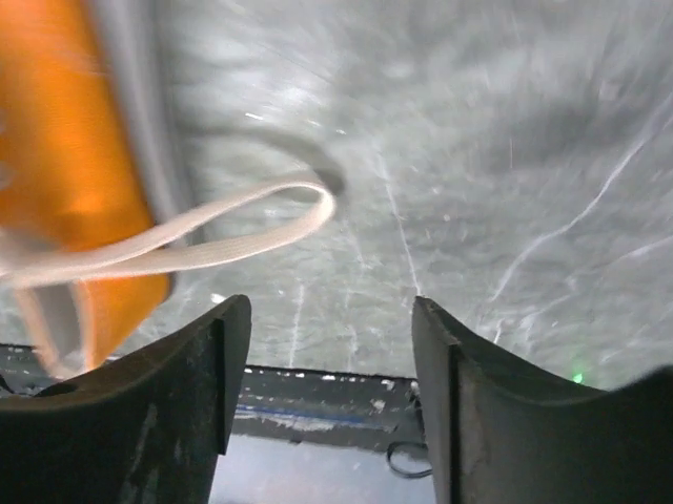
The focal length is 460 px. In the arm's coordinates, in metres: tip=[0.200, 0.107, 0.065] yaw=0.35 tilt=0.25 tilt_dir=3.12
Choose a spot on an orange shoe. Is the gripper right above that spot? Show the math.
Orange shoe: pixel (38, 196)
Spot straight below the gripper: (367, 202)
Gap right in the image ≈ -0.100 m
Gap up in the image ≈ 0.027 m
Image right, in the arm's axes = (cos(yaw), sin(yaw)) = (cos(0.35), sin(0.35)) = (0.939, 0.343)
Image up, in the arm's axes = (-sin(yaw), cos(yaw)) = (-0.343, 0.939)
Move = gap right × image right + gap up × image up = -0.100 × (0.939, 0.343) + 0.027 × (-0.343, 0.939) = (-0.103, -0.009) m
New position = tip + move = (0.200, 0.107) + (-0.103, -0.009) = (0.097, 0.098) m
Length of the move = √((-0.103)² + (-0.009)²) = 0.103 m
Lined up (within 0.02 m)? 0.103 ≥ 0.02, so no
